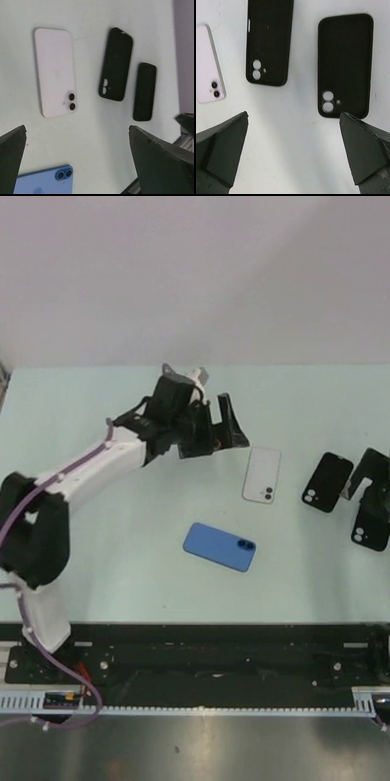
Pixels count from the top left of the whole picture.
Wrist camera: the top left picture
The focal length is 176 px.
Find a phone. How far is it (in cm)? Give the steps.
Pixel: (55, 72)
Opposite edges: (52, 28), (59, 115)
Size in pixels = sqrt((59 - 52)^2 + (115 - 28)^2) = 87 px
True size ≈ 14.8 cm
Distance from the camera = focal length * true size / size in pixels = 176 * 14.8 / 87 = 29.9 cm
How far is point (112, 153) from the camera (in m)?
0.42
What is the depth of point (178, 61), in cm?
62.1
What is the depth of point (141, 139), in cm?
12.0
